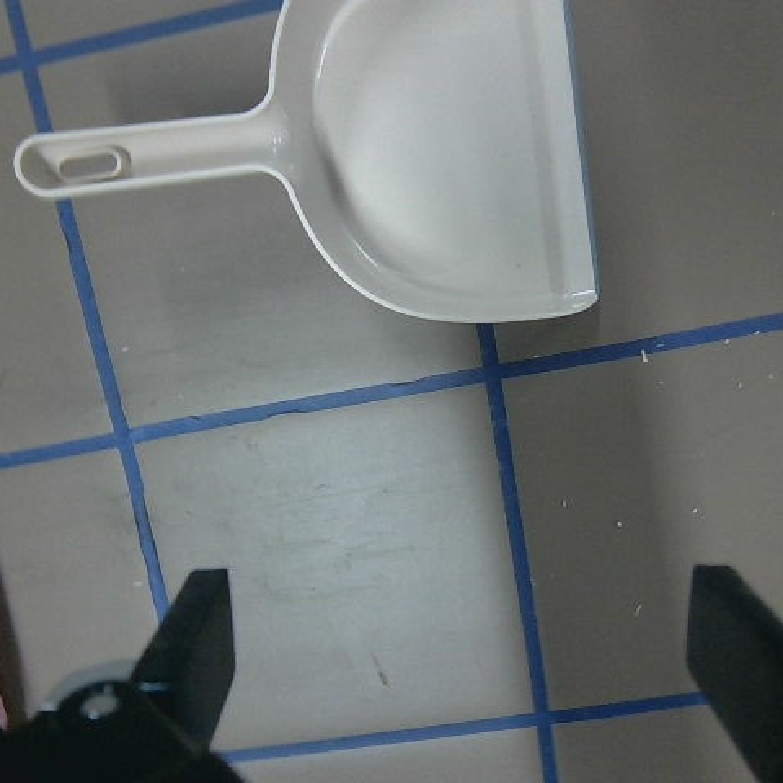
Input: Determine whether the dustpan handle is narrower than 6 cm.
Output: Yes.
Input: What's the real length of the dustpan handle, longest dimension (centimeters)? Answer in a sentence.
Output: The length of the dustpan handle is about 14.2 cm.
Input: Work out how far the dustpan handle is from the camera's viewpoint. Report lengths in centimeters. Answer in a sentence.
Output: The depth of the dustpan handle is 38.7 cm.
